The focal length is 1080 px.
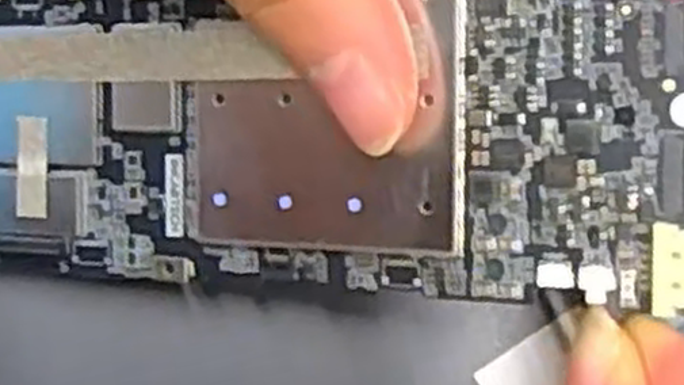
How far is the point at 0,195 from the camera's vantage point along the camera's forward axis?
166 millimetres

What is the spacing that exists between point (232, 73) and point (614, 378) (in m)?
0.065

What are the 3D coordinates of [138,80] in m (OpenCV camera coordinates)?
(-0.030, -0.016, 0.156)

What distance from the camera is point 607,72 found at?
136 mm

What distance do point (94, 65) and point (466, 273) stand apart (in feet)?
0.204

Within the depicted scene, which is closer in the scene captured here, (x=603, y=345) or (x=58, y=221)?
(x=603, y=345)

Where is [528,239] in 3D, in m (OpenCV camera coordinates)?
(0.024, 0.006, 0.142)

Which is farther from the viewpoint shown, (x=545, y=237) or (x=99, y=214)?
(x=99, y=214)

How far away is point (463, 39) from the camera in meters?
0.141

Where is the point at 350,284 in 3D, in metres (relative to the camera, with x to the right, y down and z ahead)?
(0.001, 0.013, 0.150)

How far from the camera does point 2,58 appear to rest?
6.41 inches

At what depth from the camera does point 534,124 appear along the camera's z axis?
0.140 meters

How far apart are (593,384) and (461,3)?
5.1 cm

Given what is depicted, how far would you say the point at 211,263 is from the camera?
0.157 m

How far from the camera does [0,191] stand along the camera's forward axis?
16.6 centimetres

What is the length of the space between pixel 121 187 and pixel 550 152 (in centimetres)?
6.3

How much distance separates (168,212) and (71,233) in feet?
0.055

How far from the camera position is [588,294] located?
139 mm

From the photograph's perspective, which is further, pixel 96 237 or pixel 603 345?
pixel 96 237

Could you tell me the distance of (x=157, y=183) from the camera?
0.519 feet

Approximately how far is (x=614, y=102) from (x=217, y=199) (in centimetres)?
5.6
